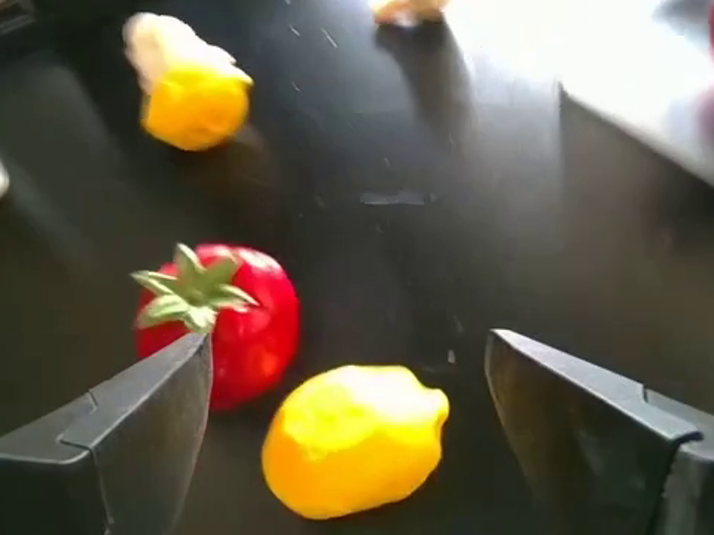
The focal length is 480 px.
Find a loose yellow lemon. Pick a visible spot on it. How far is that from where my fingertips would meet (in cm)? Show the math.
Where the fingertips would meet: at (359, 350), depth ≈ 10.9 cm
Loose yellow lemon: at (357, 431), depth ≈ 16.1 cm
Ahead = object depth - fingertip depth = 16.1 - 10.9 = 5.2 cm
Right of the fingertips ≈ 0.5 cm
Down from the fingertips ≈ 3.6 cm
Total distance = √(ahead² + right² + down²) = √(5.2² + 0.5² + 3.6²) = 6.3 cm
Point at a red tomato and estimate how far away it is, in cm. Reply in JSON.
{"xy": [229, 321], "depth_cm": 18.0}
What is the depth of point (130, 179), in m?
0.320
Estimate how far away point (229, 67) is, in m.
0.304
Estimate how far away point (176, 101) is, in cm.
29.2
